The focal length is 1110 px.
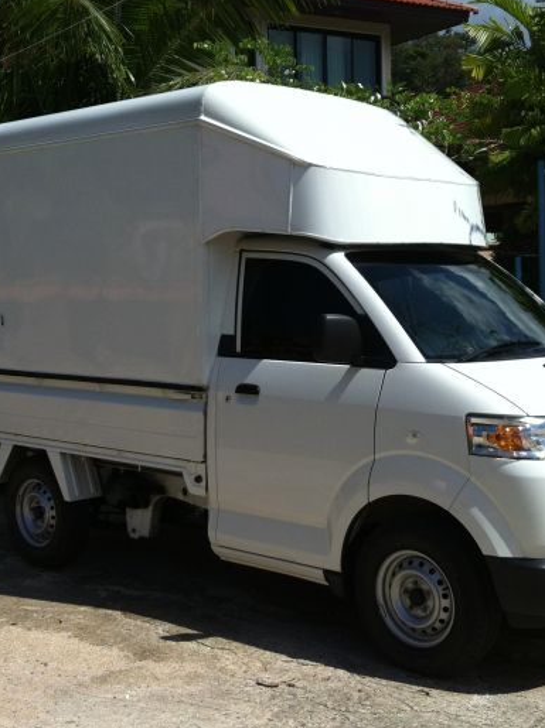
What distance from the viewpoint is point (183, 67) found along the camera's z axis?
38.8ft

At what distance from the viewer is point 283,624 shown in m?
6.18

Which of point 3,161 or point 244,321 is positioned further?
point 3,161

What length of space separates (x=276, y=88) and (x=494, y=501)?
279cm

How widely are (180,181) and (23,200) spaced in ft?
4.98

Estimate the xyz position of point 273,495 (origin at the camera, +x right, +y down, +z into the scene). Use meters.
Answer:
(0.01, 0.69, 5.82)

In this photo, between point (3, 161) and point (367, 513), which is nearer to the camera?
point (367, 513)

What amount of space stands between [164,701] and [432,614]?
4.29 feet

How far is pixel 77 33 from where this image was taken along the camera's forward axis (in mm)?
10829

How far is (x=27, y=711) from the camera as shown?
5.01 meters

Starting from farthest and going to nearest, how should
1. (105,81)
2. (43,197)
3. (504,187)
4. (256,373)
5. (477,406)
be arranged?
(105,81)
(504,187)
(43,197)
(256,373)
(477,406)

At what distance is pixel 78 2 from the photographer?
10.8m

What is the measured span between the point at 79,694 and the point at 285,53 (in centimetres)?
773

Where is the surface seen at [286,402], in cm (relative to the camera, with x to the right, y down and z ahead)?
(7, 20, 574)

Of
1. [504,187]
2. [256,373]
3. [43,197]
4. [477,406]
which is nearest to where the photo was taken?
[477,406]

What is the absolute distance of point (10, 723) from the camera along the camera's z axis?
4885 millimetres

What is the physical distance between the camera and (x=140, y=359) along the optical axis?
6472 mm

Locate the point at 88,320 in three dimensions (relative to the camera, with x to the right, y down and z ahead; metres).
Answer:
(-1.12, -0.27, 6.80)

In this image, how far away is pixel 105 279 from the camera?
668cm

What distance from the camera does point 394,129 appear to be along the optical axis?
6478mm

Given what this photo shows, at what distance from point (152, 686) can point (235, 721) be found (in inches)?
24.0

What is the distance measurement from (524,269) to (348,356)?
16.9ft

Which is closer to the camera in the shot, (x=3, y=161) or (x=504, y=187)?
(x=3, y=161)
